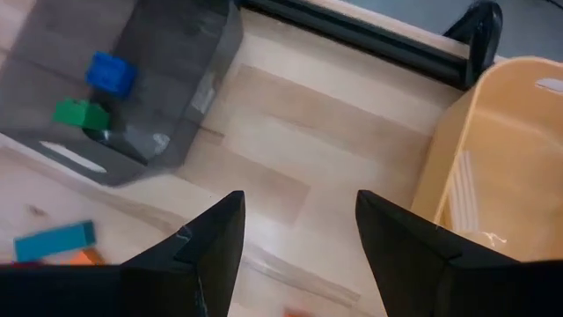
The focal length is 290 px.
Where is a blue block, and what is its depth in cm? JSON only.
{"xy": [69, 238], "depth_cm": 27.6}
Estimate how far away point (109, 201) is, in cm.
28.9
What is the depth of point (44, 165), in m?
0.297
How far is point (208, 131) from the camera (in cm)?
28.7
